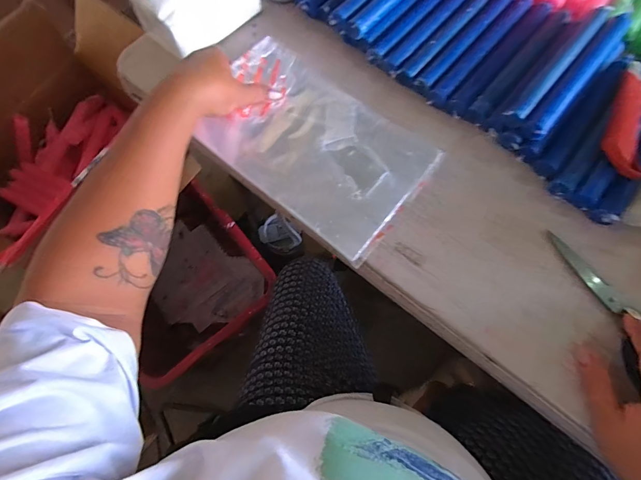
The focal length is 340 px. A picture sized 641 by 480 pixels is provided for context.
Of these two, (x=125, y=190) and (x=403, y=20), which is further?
(x=403, y=20)

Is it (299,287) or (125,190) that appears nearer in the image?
(125,190)

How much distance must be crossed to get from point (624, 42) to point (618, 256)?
10.73 inches

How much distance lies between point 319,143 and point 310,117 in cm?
3.7

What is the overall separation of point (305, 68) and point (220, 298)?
84.1 centimetres

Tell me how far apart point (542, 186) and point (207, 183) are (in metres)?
1.02

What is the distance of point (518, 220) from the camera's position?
0.34 meters

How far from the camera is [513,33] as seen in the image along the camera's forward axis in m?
0.41

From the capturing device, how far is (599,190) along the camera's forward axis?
336mm

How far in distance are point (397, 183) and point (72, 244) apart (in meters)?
0.29

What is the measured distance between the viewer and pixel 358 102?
0.39 m

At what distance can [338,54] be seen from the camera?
428 mm

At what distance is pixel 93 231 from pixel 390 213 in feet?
0.87

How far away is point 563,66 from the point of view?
1.186 feet

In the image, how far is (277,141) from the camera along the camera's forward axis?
37.6 centimetres

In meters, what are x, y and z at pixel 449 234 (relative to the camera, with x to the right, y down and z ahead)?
(0.131, -0.006, 0.343)

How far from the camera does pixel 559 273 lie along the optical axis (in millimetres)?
328

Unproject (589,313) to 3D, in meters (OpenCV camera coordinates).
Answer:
(0.253, 0.069, 0.317)

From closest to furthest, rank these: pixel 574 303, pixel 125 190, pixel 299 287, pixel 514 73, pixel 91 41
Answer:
pixel 125 190, pixel 574 303, pixel 514 73, pixel 299 287, pixel 91 41

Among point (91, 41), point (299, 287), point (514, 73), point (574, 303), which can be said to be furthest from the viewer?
point (91, 41)

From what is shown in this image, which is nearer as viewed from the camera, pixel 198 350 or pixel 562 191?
pixel 562 191

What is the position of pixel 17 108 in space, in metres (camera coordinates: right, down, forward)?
(-0.601, -0.262, 0.671)

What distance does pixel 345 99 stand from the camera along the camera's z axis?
15.49 inches
